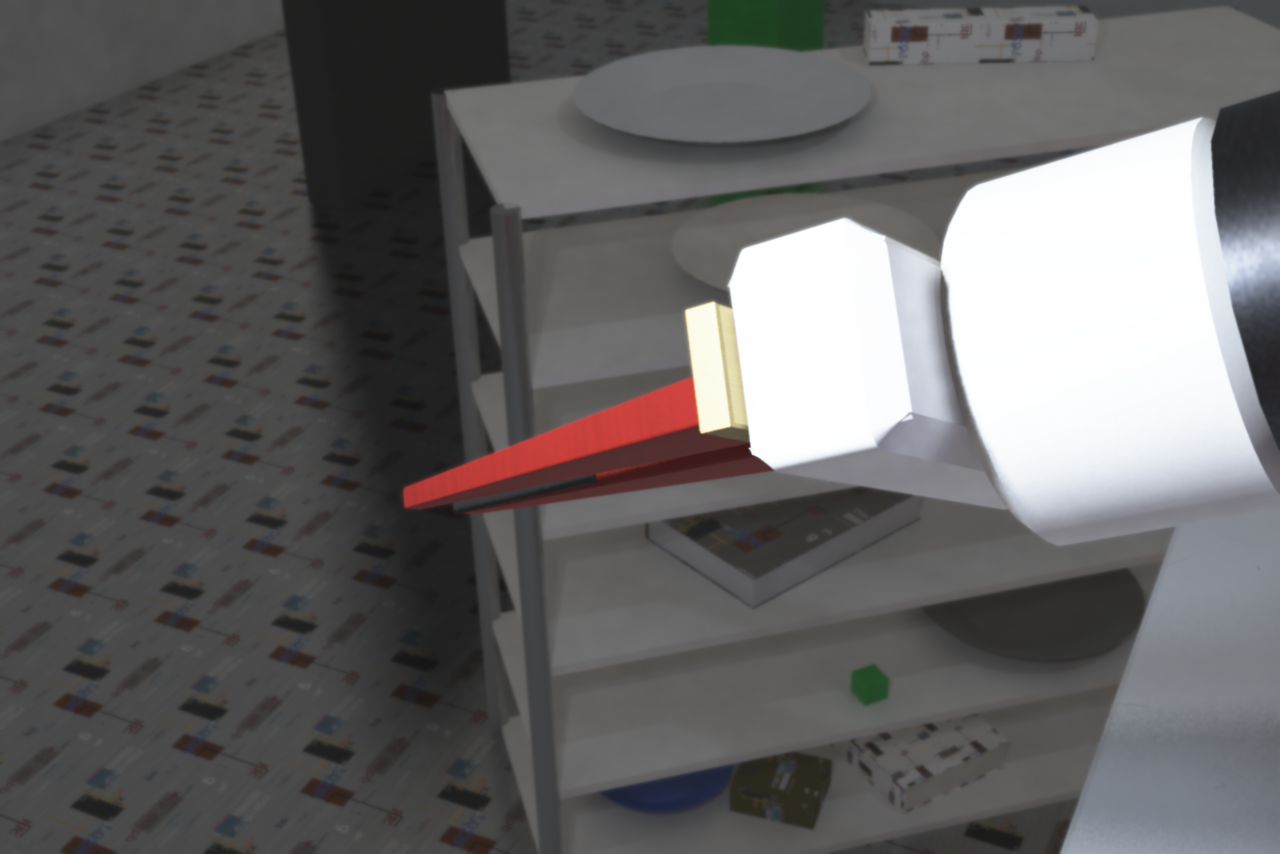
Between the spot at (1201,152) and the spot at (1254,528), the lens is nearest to the spot at (1201,152).
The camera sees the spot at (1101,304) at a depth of 23 cm.
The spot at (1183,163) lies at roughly 23 cm from the camera.
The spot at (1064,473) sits 24 cm from the camera.
